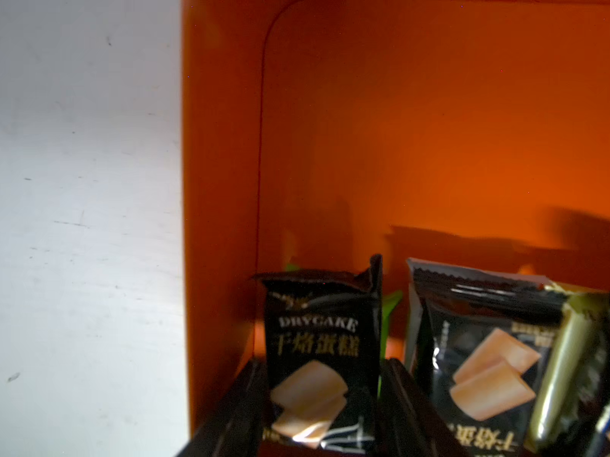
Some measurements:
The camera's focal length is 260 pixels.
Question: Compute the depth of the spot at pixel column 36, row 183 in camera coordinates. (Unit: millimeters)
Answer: About 139 mm.

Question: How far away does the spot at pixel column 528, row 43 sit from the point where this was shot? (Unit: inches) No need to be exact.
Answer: The spot at pixel column 528, row 43 sits about 4 in away.

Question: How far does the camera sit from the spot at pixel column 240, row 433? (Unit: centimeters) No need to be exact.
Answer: It's about 7 cm away.

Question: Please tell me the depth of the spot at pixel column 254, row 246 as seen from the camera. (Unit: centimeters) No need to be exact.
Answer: Maybe 12 cm.

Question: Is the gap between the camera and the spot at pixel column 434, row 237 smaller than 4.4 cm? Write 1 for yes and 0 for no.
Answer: 0

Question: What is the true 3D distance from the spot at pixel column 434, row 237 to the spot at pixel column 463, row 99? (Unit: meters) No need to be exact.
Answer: ~0.05 m

